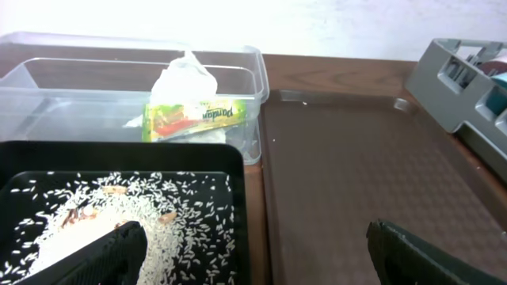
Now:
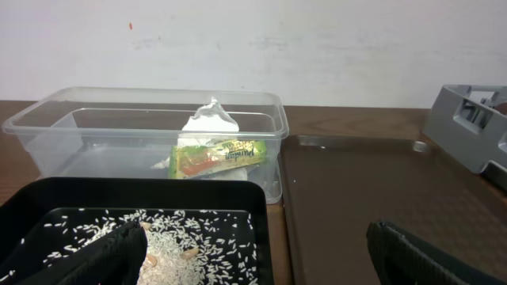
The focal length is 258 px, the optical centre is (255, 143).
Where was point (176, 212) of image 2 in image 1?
[152, 174]
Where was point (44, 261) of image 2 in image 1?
[16, 228]
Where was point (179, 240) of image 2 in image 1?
[156, 203]
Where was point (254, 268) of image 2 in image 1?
[232, 230]
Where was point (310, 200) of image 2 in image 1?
[289, 161]
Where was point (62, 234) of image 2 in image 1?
[32, 200]
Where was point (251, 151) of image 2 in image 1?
[230, 110]
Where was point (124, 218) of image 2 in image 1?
[98, 182]
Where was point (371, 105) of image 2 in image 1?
[357, 56]
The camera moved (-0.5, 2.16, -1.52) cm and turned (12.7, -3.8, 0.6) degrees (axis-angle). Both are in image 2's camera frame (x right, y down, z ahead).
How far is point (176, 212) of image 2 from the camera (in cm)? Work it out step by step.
Match in image 1: (152, 174)
Lens distortion: small
Without the rotation = (152, 174) rotated by (-12.7, 3.8, -0.6) degrees = (167, 234)
Parallax in y = 234 − 212 = 22 px
Pixels from centre = 234 − 143 = 91 px
Depth = (focal length × move down − pixels from centre × move ahead) ÷ parallax = (258 × 2.16 − 91 × (-1.52)) ÷ 22 = (557.28 − (-138.32)) ÷ 22 = 695.6 ÷ 22 = 31.6 cm
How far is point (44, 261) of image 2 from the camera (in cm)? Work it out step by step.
Match in image 1: (16, 228)
Lens distortion: small
Without the rotation = (16, 228) rotated by (-12.7, 3.8, -0.6) degrees = (25, 293)
Parallax in y = 293 − 261 = 32 px
Pixels from centre = 293 − 143 = 150 px
Depth = (focal length × move down − pixels from centre × move ahead) ÷ parallax = (258 × 2.16 − 150 × (-1.52)) ÷ 32 = (557.28 − (-228)) ÷ 32 = 785.28 ÷ 32 = 24.5 cm
